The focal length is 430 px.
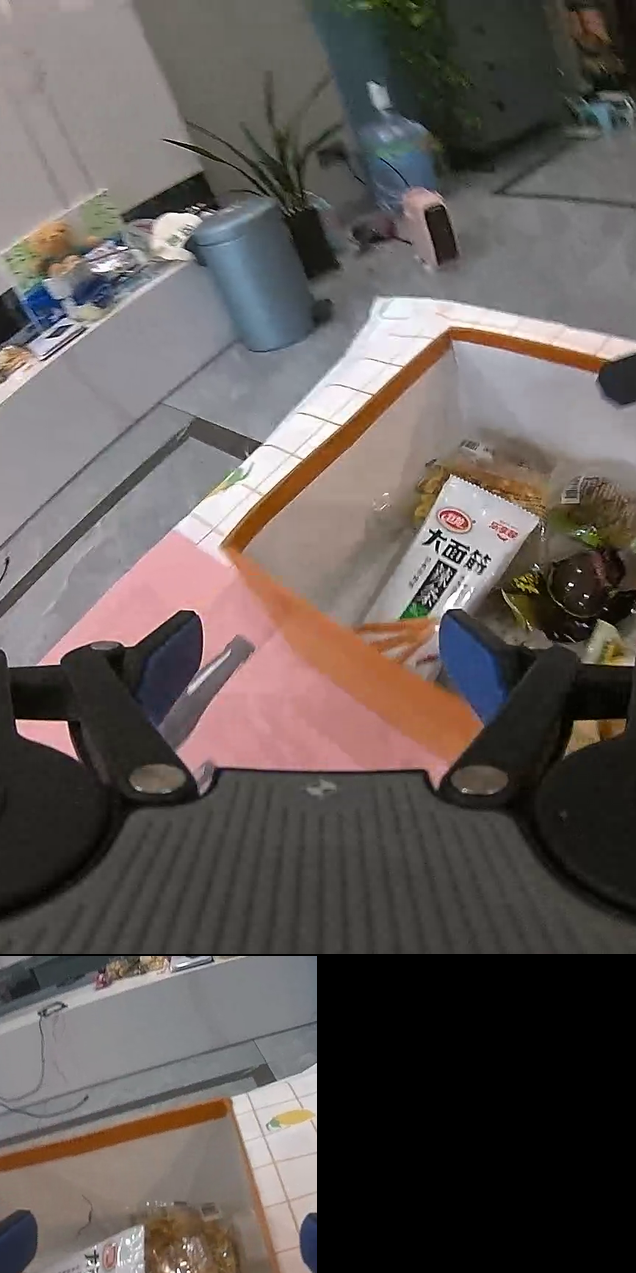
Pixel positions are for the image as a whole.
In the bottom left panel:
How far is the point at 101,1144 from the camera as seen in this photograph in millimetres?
304

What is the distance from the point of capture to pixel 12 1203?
1.083 feet

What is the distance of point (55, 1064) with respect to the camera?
1552 millimetres

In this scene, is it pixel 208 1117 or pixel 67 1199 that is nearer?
pixel 208 1117

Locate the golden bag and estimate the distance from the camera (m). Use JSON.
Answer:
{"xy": [194, 1257], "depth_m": 0.280}

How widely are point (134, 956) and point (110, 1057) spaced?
42.4 centimetres

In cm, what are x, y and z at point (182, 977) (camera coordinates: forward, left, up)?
(140.6, -7.7, 44.6)

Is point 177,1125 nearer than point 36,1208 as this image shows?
Yes

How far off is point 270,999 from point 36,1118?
92.2 centimetres

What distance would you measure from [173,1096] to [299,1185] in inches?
40.77

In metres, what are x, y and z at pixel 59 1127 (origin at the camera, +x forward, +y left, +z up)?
(1.456, 0.331, -0.042)

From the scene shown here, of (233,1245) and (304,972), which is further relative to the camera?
(304,972)

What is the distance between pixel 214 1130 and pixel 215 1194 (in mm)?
57

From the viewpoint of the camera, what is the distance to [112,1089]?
61.64 inches

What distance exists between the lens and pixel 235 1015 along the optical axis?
4.845 feet

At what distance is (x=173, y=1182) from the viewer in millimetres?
321

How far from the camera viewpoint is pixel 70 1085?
1601mm

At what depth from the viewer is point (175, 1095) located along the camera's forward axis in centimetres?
138.4
